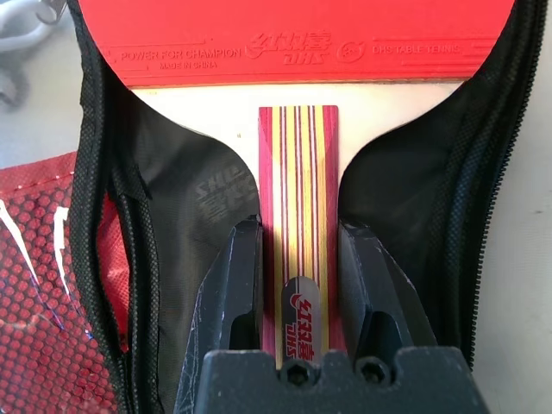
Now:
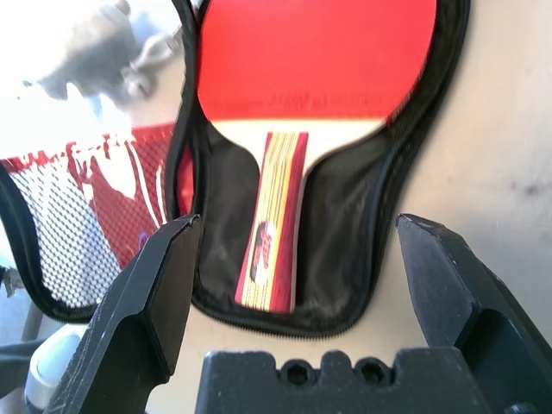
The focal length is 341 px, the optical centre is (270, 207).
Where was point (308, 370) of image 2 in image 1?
on the gripper
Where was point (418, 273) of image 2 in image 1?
on the gripper
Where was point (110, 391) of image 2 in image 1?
on the gripper
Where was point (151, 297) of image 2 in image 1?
on the gripper
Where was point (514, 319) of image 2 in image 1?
on the gripper
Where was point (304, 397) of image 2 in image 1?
on the gripper
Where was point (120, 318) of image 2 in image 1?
on the gripper
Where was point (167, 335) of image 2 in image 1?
on the gripper
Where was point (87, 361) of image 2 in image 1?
on the gripper
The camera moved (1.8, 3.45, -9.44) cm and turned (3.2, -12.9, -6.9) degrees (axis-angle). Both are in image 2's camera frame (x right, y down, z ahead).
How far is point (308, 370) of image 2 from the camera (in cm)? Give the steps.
In image 1: it moves with the camera, so can't triangulate
Depth by eye ≈ 6.6 cm
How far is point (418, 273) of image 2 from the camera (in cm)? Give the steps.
In image 1: it moves with the camera, so can't triangulate
Depth by eye ≈ 11.2 cm
